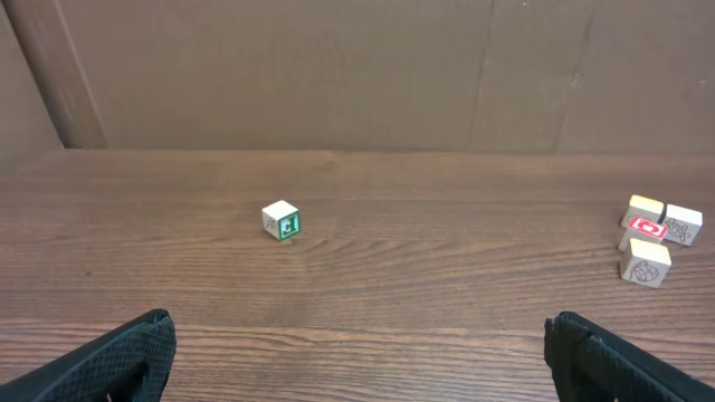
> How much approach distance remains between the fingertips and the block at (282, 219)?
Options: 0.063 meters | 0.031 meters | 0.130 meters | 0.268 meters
0.268 meters
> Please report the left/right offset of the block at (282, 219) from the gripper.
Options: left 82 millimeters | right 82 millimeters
left 82 millimeters
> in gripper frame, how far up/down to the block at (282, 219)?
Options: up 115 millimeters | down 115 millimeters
down 115 millimeters
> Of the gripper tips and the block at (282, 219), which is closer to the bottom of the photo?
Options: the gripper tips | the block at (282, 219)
the gripper tips
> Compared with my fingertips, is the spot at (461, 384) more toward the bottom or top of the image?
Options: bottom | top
bottom
